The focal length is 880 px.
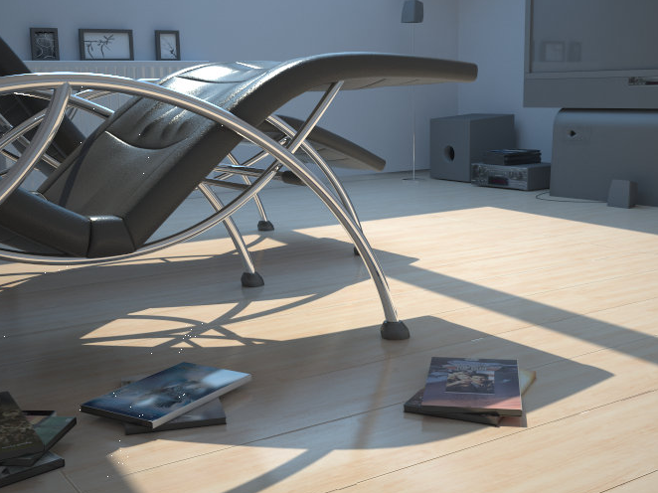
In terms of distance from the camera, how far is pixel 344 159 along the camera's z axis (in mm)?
3485

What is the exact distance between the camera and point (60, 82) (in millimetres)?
1692

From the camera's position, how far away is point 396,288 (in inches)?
110

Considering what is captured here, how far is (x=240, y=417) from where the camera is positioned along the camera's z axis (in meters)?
1.72

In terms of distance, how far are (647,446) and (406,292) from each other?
1250 mm

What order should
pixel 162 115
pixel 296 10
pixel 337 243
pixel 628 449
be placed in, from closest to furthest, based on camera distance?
pixel 628 449 → pixel 162 115 → pixel 337 243 → pixel 296 10

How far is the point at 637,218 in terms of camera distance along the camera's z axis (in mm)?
4146

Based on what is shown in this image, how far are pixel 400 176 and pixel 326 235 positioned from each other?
97.8 inches

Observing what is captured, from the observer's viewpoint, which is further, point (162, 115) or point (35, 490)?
point (162, 115)

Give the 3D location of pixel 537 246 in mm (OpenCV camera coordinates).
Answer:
(823, -2, 3486)

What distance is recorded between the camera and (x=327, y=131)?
3.28 m

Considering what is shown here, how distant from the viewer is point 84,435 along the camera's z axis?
1646mm

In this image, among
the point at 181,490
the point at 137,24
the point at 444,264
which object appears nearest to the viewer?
the point at 181,490

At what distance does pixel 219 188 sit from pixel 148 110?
309 cm

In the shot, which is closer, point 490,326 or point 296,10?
point 490,326

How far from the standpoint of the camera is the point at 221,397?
1.84 metres

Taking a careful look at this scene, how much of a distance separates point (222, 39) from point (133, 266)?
249 cm

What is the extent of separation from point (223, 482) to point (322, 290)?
138cm

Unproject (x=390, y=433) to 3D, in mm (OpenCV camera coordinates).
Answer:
(113, 346, 1628)

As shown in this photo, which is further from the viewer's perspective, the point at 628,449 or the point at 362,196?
the point at 362,196

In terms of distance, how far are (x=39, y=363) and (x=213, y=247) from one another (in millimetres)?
1522

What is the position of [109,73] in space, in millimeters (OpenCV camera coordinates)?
(-1205, -954, 4852)

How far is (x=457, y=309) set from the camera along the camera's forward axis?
2522mm
